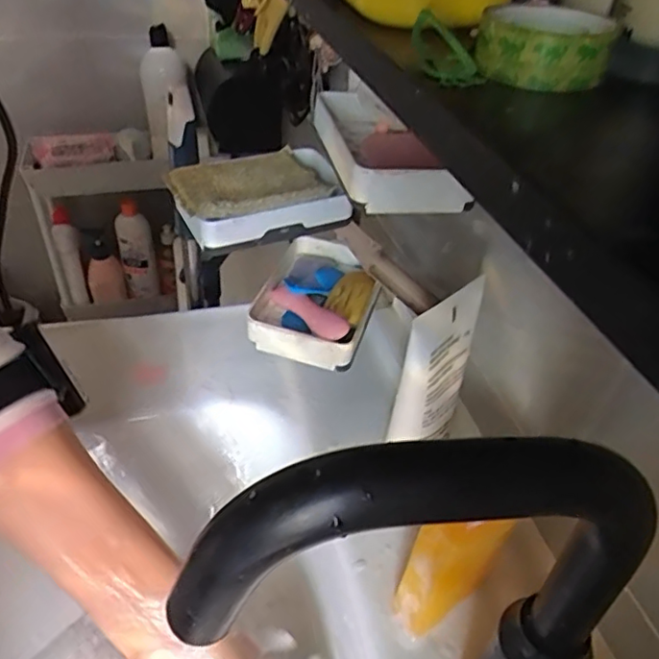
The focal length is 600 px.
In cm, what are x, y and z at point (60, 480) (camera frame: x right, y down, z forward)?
(-15.2, 8.6, 34.2)

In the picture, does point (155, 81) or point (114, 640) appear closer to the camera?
point (114, 640)

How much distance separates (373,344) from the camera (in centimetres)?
55.0

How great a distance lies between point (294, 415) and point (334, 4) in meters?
0.323

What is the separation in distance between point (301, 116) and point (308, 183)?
312 millimetres

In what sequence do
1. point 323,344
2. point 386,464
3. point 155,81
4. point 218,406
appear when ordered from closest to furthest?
point 386,464 → point 323,344 → point 218,406 → point 155,81

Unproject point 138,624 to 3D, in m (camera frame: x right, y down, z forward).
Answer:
(-0.113, 0.175, 0.359)

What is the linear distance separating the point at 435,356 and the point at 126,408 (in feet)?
0.953

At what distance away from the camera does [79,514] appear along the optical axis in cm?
34.6

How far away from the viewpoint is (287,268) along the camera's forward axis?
520mm

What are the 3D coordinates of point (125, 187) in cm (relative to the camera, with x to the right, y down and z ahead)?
(-36.5, -25.3, 107.9)

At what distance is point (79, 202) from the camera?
3.790 feet

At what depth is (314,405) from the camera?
518mm

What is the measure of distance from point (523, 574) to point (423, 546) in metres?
0.103

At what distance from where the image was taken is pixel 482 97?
194 millimetres

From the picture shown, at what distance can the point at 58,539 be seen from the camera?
0.346m

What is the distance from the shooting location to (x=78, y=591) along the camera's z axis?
0.359m

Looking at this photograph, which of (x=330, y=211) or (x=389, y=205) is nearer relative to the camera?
(x=389, y=205)

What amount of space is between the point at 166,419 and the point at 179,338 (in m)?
0.088

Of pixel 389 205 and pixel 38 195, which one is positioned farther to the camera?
pixel 38 195

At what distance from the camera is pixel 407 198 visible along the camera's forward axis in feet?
1.193

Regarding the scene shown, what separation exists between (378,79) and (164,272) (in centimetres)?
107.5

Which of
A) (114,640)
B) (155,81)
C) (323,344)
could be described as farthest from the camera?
(155,81)
